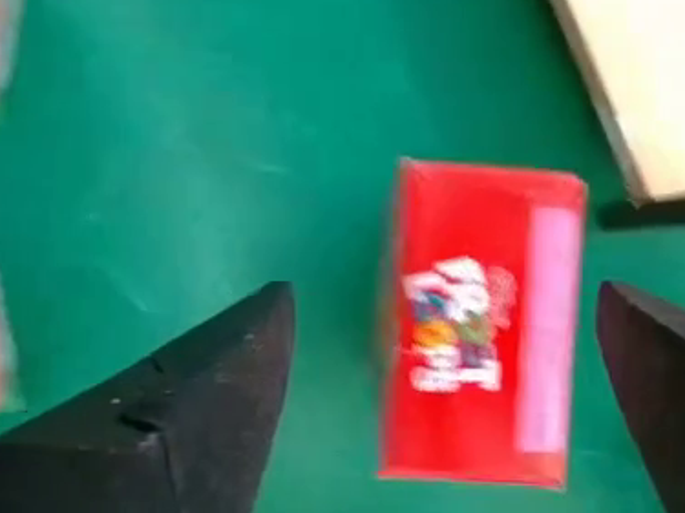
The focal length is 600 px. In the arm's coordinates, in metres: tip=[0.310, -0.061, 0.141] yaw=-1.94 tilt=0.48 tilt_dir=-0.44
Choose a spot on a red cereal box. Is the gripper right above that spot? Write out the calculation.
Red cereal box: pixel (483, 318)
Where the gripper would land: (448, 307)
Error right in the picture: about 0.007 m
Error up in the picture: about -0.002 m
Picture right, in the arm's axes = (cos(yaw), sin(yaw)) = (cos(-1.94), sin(-1.94)) = (-0.361, -0.933)
Picture up, in the arm's axes = (-sin(yaw), cos(yaw)) = (0.933, -0.361)
Move = error right * picture right + error up * picture up = 0.007 * (-0.361, -0.933) + (-0.002) * (0.933, -0.361) = (-0.004, -0.006) m
Target = tip + move = (0.310, -0.061) + (-0.004, -0.006) = (0.306, -0.067) m
Length of the move = sqrt((-0.004)^2 + (-0.006)^2) = 0.007 m
Lined up (within 0.02 m)? 0.007 < 0.02, so yes
